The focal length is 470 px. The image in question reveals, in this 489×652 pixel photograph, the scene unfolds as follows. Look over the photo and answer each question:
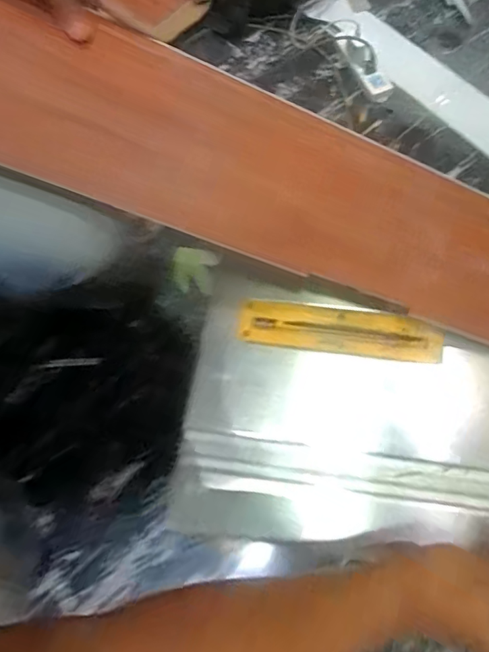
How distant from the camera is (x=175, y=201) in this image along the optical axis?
42.0 centimetres

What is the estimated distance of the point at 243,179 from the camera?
44.5cm

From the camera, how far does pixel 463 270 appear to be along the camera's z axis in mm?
516

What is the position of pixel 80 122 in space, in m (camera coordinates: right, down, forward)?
(-0.147, -0.188, 0.402)

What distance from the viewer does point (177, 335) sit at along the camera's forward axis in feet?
2.885

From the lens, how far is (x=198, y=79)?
438 millimetres

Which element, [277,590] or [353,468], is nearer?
[277,590]

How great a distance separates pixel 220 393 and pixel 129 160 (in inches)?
11.25

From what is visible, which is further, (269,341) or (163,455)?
(163,455)

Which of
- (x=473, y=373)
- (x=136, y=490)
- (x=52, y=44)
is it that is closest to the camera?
(x=52, y=44)

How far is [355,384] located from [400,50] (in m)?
0.814

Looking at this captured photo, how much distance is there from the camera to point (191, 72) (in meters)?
0.436

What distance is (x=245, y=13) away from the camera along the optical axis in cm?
95.6

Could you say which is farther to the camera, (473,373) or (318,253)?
(473,373)

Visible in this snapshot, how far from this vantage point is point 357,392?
56.5 cm

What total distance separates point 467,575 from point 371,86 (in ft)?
2.800

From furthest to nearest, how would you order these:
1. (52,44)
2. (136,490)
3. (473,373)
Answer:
1. (136,490)
2. (473,373)
3. (52,44)

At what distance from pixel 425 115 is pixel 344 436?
27.88 inches

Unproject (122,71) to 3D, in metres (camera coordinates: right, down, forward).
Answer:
(-0.119, -0.250, 0.416)

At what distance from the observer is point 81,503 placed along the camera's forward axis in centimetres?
85.0

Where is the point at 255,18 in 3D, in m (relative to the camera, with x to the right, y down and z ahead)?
(0.026, -0.742, 0.963)

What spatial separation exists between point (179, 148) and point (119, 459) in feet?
1.922

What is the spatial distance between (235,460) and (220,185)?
0.299 m
